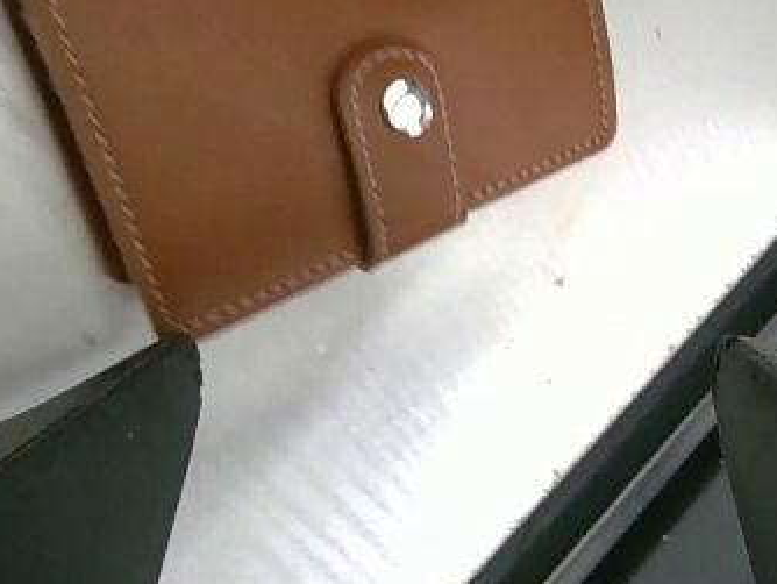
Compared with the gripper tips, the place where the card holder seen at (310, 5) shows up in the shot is higher.
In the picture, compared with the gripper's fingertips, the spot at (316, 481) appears lower.
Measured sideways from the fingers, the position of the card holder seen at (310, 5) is 2.3 centimeters to the left.
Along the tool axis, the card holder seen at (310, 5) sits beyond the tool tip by 4.9 centimeters.
